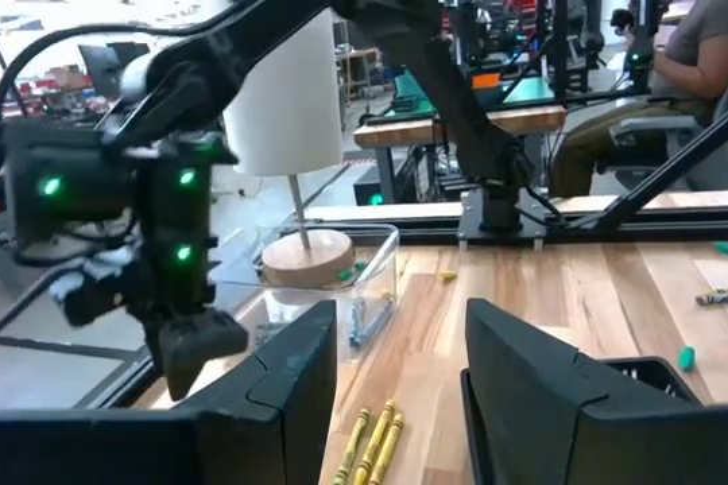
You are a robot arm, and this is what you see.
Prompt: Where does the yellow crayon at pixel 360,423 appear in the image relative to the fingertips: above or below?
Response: In the image, the yellow crayon at pixel 360,423 is below the fingertips.

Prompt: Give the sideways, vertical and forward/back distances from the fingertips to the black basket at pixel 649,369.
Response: 0.210 m to the right, 0.151 m down and 0.189 m forward, gripper frame.

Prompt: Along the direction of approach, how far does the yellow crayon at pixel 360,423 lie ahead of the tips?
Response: Roughly 0.216 m ahead of the tips.

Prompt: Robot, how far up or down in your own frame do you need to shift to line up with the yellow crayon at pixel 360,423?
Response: Roughly 0.227 m down.

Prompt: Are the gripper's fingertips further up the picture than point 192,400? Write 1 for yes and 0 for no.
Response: 1.

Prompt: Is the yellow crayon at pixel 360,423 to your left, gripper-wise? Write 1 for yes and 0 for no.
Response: 1

